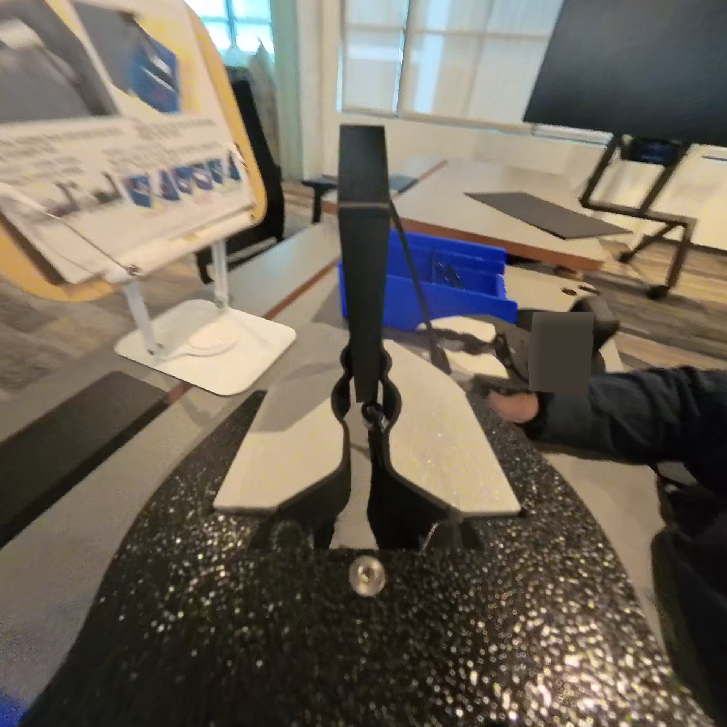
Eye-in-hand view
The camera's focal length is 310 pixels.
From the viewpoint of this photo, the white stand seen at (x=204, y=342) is 18.1 inches away.
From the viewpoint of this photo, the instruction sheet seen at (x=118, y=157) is 11.5 inches away.
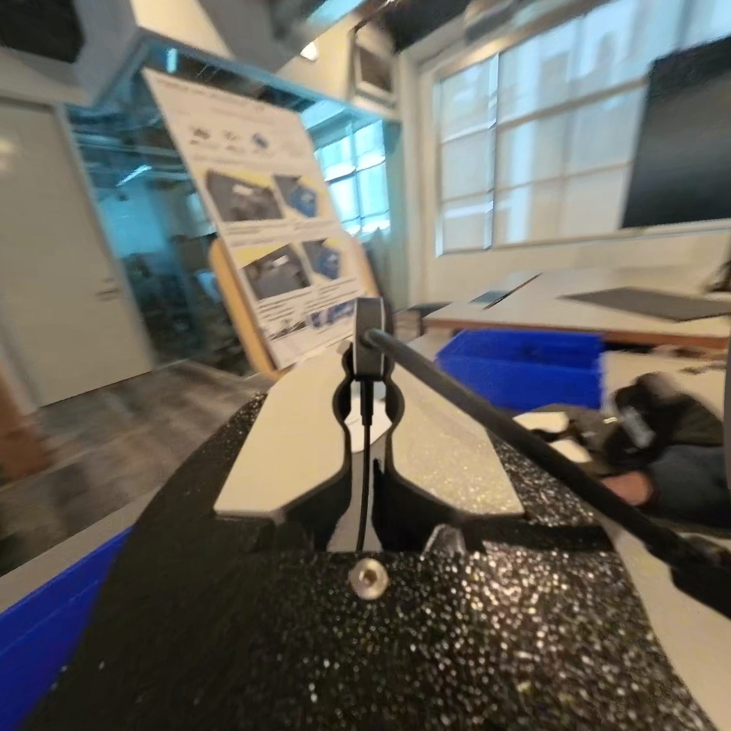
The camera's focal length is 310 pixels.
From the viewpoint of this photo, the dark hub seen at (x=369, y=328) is 4.6 inches away.
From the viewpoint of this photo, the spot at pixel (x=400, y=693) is 1.5 inches away.
